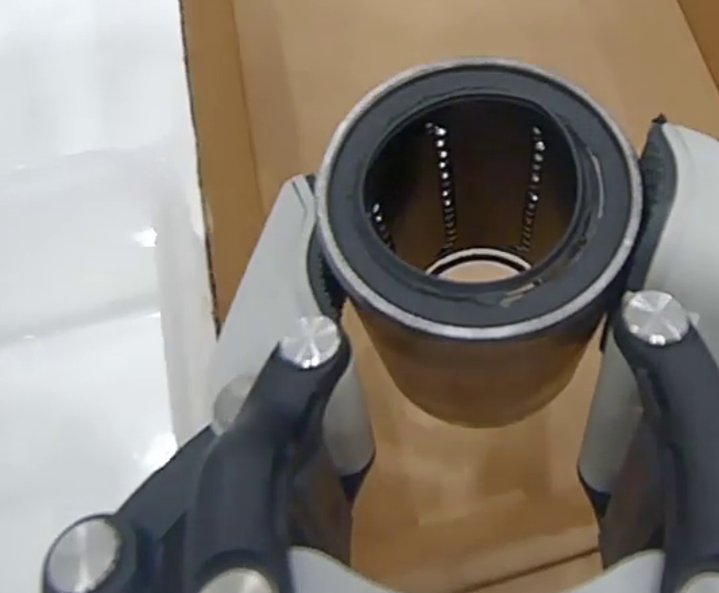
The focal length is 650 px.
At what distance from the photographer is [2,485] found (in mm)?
260

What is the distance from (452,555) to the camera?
0.175 metres

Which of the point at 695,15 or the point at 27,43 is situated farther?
the point at 27,43

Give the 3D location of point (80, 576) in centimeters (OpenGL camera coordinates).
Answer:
(-2.9, -2.9, -7.9)

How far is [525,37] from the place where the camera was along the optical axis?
268 millimetres

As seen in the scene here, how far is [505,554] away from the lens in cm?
16.9

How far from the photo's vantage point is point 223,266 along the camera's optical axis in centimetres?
20.2

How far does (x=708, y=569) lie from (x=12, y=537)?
25.0 centimetres

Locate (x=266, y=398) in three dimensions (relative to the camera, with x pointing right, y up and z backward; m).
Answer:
(-0.012, -0.012, -0.089)

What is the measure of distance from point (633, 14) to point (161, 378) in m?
0.246

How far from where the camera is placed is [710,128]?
24.7cm

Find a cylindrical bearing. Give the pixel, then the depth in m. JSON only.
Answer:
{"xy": [475, 326], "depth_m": 0.097}

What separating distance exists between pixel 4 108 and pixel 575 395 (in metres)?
0.263

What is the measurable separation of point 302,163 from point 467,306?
184 millimetres

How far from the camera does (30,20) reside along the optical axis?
0.307m

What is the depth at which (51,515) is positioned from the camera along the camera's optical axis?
25.6 centimetres

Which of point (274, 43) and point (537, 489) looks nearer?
point (537, 489)

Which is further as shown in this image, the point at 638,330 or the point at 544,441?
the point at 544,441
